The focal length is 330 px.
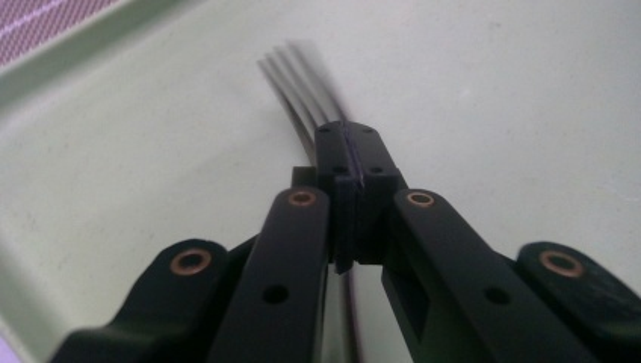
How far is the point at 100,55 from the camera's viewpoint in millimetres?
118

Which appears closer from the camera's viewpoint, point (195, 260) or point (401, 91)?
point (195, 260)

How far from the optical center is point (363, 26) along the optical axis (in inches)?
5.37

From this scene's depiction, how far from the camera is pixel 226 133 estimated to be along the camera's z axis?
12.1cm

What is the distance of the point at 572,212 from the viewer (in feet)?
0.445

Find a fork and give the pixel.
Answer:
(303, 83)

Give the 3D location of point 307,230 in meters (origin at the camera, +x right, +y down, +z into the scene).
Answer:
(-0.002, 0.010, 0.069)

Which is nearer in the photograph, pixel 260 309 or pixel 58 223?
pixel 260 309

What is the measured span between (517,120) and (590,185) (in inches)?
1.64

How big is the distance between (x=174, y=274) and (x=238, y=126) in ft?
0.239

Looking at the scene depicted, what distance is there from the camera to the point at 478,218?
129mm

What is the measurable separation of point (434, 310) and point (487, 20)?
0.139 m

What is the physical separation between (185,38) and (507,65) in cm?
13.5

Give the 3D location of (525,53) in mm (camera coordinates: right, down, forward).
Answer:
(92, -57, 145)

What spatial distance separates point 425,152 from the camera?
13.1cm

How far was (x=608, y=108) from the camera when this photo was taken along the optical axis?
0.146m

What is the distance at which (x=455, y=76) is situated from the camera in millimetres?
139

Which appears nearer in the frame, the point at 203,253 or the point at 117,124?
the point at 203,253
